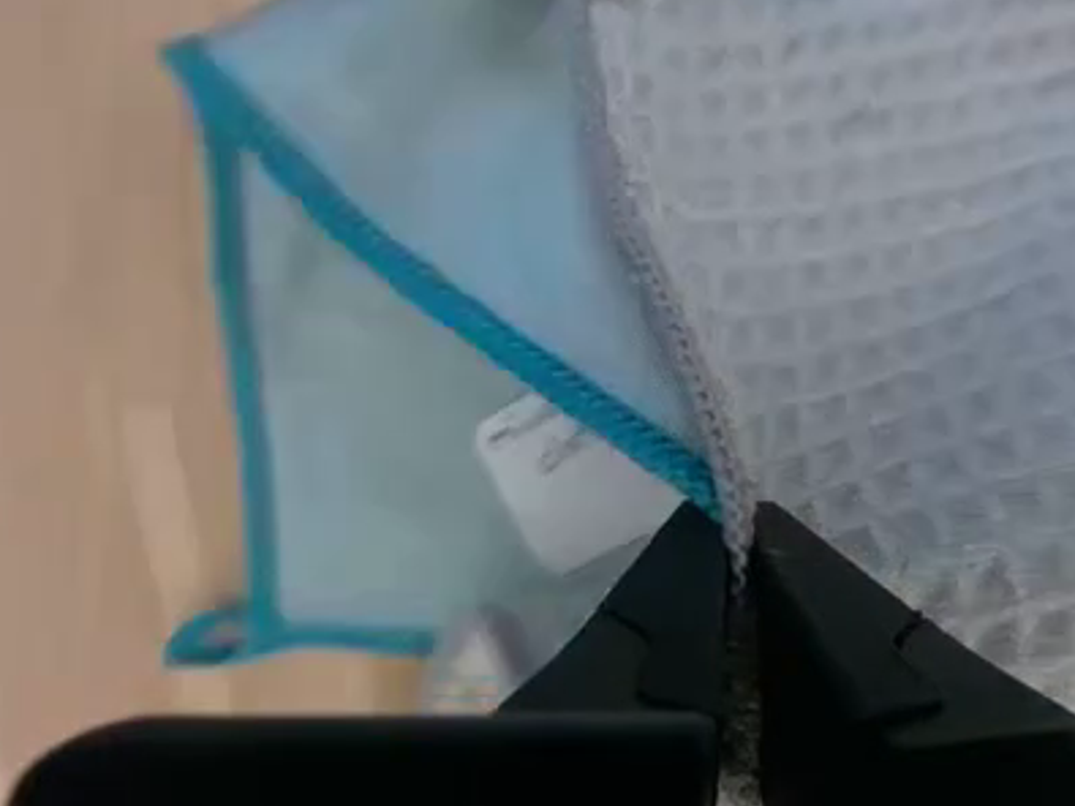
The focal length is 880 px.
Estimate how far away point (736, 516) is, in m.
0.096
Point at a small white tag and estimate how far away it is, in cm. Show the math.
Pixel: (586, 502)
Opposite edges: (495, 414), (624, 543)
Apparent span = sqrt((624 - 495)**2 + (543 - 414)**2) = 182 px
True span ~ 3.7 cm
Distance from the camera = focal length * true span / apparent span = 880 * 3.7 / 182 = 17.9 cm
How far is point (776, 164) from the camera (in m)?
0.144
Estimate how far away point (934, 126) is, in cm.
14.5
